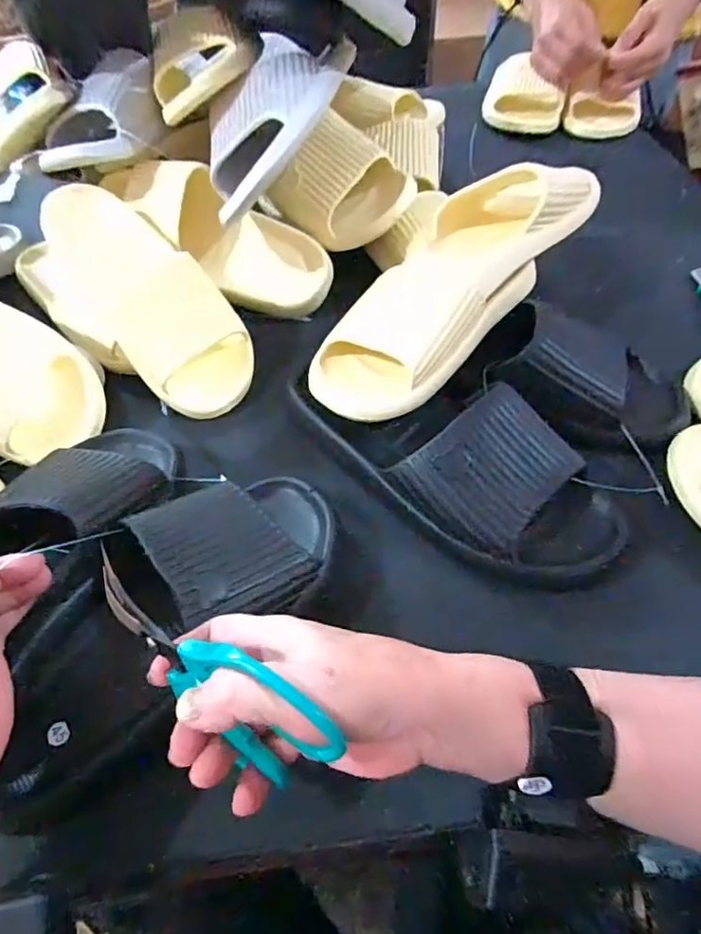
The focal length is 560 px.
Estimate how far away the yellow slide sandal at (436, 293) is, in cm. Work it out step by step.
Endpoints: (562, 167), (340, 417)
Physical span ≈ 27.2 cm
Apparent span = √((562 - 340)² + (417 - 167)²) = 334 px
Distance = focal length × physical span / apparent span = 560 × 27.2 / 334 = 45.6 cm
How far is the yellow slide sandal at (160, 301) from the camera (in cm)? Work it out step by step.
Endpoints: (61, 186), (233, 408)
Physical span ≈ 25.3 cm
Apparent span = √((233 - 61)² + (408 - 186)²) = 281 px
Distance = focal length × physical span / apparent span = 560 × 25.3 / 281 = 50.4 cm
